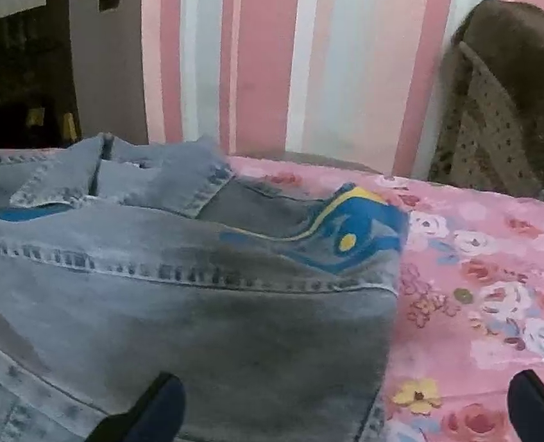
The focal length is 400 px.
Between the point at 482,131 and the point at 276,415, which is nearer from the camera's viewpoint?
the point at 276,415

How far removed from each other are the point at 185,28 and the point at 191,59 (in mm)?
71

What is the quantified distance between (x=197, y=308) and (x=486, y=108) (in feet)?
1.89

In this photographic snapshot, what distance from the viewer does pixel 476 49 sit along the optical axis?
1.748ft

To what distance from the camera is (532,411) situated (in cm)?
7.4

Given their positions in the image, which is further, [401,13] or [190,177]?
[401,13]

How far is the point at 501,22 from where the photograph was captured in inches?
18.55

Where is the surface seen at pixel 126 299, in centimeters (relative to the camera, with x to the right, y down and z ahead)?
(-8.0, 4.0, 20.2)

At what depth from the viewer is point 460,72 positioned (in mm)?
663

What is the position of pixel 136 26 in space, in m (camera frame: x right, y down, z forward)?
(-0.298, -0.405, 0.725)

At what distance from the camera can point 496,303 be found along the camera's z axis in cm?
22.0

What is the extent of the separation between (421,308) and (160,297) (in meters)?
0.15

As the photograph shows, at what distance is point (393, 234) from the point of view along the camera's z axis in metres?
0.22

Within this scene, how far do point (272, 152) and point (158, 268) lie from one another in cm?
68.7

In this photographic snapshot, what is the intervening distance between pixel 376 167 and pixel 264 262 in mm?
701

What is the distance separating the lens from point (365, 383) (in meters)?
0.16

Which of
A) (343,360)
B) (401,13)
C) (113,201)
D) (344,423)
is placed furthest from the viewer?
(401,13)

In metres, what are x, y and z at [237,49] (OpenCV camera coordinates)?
(-0.081, -0.349, 0.753)

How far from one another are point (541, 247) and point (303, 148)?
63.9 centimetres

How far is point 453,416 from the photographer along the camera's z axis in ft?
0.52

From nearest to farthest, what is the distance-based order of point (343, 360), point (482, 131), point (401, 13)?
1. point (343, 360)
2. point (482, 131)
3. point (401, 13)

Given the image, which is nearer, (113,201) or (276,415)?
(276,415)

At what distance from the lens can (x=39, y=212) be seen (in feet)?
0.91
